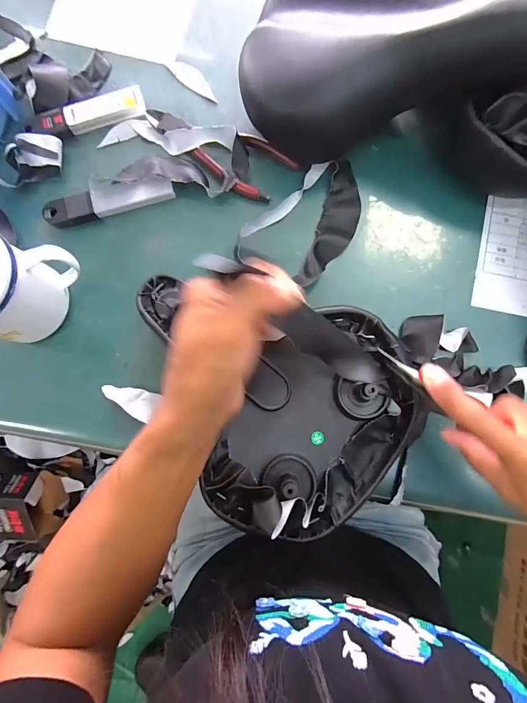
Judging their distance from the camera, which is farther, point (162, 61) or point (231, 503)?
point (162, 61)

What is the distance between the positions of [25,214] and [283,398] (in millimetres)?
333

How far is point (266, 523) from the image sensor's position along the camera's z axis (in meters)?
0.228

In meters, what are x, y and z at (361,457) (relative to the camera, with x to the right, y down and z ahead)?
(0.078, 0.085, 0.272)

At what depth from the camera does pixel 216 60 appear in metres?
0.363

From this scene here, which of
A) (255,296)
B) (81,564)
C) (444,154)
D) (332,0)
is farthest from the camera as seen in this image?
(444,154)

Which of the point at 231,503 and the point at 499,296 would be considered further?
the point at 499,296

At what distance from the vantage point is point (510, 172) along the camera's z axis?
315 millimetres

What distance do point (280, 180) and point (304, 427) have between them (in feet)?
0.803

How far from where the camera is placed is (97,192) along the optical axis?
0.332 metres

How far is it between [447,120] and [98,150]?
351mm

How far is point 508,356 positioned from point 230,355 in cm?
27.3

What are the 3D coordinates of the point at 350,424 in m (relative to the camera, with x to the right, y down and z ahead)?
(0.070, 0.059, 0.275)

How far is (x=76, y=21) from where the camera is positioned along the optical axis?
0.376m

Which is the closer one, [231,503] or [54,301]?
[231,503]

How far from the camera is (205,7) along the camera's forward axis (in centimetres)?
37.1

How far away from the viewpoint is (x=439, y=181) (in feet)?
1.139

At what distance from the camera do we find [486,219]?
1.090 ft

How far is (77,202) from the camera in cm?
33.5

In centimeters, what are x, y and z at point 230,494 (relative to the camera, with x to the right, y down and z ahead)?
(-2.4, 10.4, 24.9)

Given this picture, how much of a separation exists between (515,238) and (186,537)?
1.691 ft

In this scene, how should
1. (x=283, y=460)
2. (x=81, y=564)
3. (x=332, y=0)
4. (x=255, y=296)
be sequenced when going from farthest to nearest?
(x=332, y=0) → (x=283, y=460) → (x=81, y=564) → (x=255, y=296)

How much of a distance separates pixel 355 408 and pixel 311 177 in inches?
9.05
